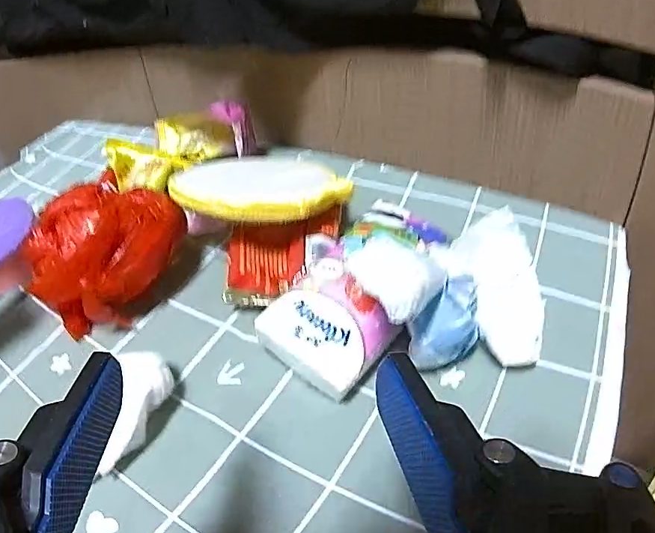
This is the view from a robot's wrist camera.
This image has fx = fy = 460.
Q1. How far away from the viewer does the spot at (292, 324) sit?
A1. 210 millimetres

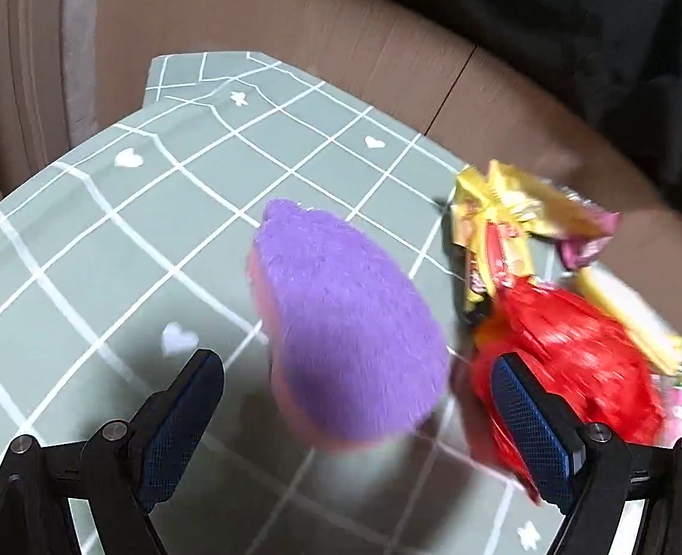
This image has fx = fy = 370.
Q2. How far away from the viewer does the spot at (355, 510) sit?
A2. 122 millimetres

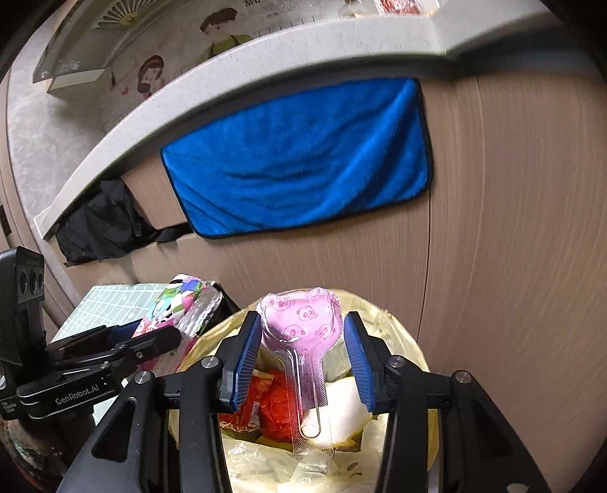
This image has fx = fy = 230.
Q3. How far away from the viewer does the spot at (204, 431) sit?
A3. 46 millimetres

